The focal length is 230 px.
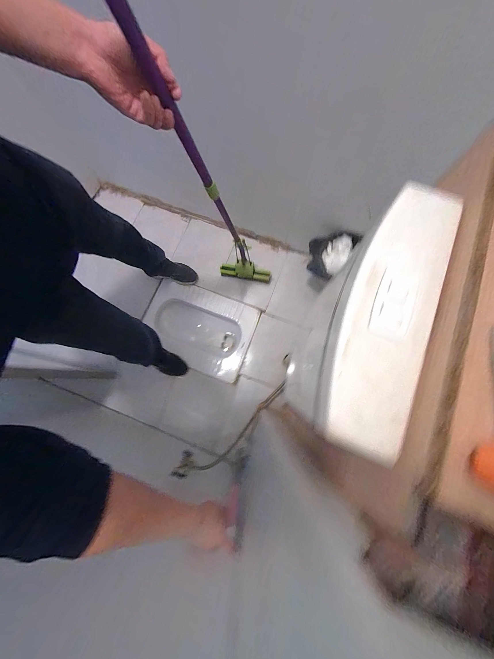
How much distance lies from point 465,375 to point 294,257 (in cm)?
108.3

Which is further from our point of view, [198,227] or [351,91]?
[198,227]

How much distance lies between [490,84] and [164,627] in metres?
0.813

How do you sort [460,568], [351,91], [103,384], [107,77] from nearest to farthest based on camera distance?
[460,568] → [351,91] → [107,77] → [103,384]

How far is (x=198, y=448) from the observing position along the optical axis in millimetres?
1034

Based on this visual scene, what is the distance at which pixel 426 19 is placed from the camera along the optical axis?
0.633 ft

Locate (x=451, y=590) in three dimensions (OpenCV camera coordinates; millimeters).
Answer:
(163, 207, 182)

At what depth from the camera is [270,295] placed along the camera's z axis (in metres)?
1.194

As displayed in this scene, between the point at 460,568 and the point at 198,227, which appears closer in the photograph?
the point at 460,568

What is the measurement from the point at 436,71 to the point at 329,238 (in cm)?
79.4

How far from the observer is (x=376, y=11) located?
197 mm

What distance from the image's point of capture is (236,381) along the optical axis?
1.128 meters

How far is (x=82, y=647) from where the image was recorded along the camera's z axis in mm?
287

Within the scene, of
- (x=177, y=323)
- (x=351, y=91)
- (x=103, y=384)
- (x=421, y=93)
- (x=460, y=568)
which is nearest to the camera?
(x=460, y=568)

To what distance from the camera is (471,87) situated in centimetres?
25.0

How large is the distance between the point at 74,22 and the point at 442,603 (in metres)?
0.723

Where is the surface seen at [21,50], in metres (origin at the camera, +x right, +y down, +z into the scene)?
(-0.301, -0.371, 0.305)

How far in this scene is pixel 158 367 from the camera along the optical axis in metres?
1.079

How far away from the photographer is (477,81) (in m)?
0.242

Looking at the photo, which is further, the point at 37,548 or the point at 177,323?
the point at 177,323

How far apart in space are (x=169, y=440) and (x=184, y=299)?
2.236 feet

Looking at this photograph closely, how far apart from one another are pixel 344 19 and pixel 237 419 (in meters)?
1.076

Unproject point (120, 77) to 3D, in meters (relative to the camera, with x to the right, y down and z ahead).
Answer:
(-0.189, -0.375, 0.341)
